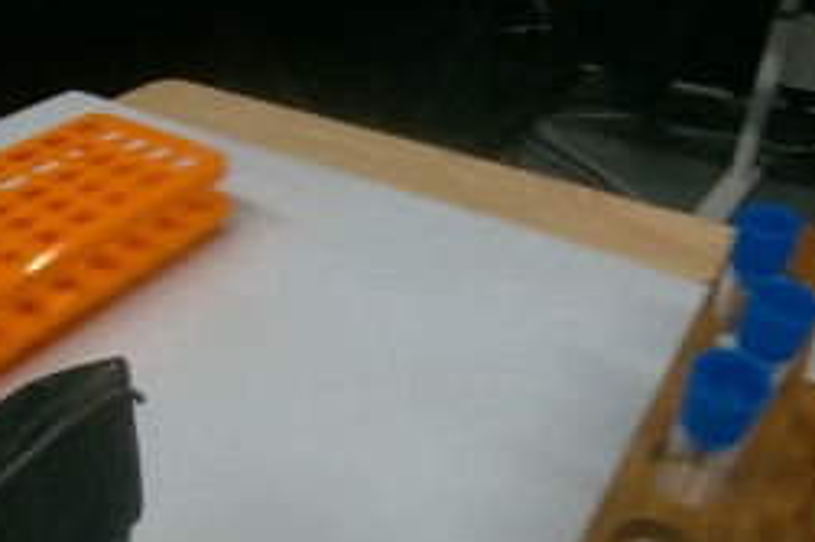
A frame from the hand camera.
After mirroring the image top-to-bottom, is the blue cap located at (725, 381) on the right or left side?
Right.

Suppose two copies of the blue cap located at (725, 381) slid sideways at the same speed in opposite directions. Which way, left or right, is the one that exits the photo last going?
Left.

